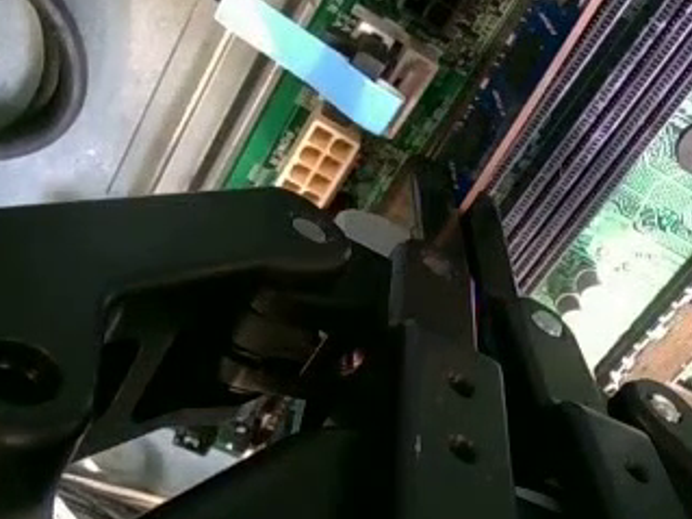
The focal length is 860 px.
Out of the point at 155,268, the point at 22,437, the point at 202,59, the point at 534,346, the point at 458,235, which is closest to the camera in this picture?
the point at 22,437

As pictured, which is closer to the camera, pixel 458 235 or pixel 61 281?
pixel 61 281

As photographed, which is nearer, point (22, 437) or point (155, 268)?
point (22, 437)

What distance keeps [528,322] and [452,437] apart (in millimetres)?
38

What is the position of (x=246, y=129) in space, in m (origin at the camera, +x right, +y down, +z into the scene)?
(-0.020, -0.027, 0.176)

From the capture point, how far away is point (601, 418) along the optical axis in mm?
96

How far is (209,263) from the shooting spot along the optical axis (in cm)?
9.4

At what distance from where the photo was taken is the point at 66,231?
3.43 inches

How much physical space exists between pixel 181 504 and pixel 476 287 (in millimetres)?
63

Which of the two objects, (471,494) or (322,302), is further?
(322,302)

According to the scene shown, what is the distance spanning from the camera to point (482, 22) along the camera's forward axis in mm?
156

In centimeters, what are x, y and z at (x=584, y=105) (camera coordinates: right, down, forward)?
(4.5, -2.9, 15.8)

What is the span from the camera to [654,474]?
0.292 ft

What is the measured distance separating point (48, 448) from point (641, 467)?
0.06 m

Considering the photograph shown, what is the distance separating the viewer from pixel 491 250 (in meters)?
0.13

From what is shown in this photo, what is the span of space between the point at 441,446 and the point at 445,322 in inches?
1.14

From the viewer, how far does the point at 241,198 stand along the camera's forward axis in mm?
109

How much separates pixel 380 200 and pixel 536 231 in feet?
0.11

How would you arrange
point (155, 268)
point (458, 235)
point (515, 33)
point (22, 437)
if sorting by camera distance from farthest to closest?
point (515, 33) > point (458, 235) > point (155, 268) > point (22, 437)

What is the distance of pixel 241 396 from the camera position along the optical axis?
0.11m

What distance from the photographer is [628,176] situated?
0.17 meters

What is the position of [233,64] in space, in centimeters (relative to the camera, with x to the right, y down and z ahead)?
(-2.3, -4.0, 17.6)

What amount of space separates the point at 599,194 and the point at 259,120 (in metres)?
0.07
